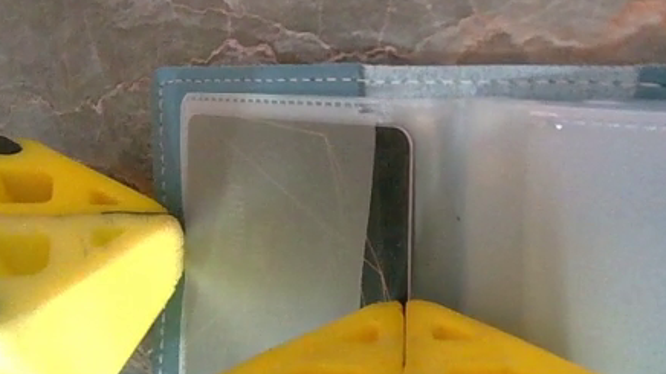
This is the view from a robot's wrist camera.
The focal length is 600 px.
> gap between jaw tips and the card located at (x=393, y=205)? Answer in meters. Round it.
0.02
